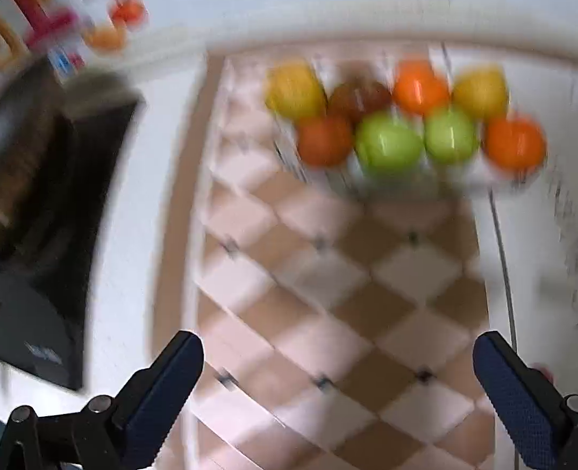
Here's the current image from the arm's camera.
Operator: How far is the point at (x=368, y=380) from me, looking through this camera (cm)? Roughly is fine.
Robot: 24
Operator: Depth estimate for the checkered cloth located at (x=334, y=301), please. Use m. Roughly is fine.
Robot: 0.27
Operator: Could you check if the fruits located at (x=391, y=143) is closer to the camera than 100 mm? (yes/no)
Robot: No.
